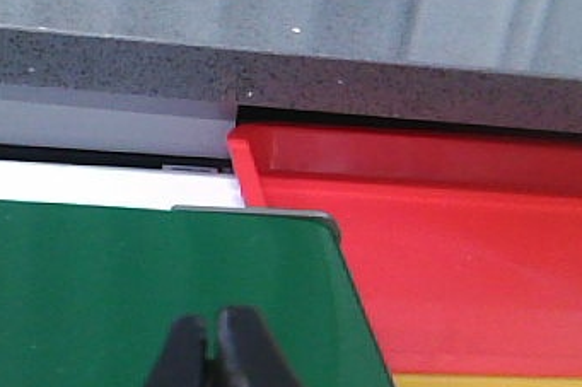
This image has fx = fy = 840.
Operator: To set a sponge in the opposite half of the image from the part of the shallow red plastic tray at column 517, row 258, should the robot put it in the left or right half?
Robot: left
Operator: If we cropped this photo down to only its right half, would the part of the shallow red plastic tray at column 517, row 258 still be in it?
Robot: yes
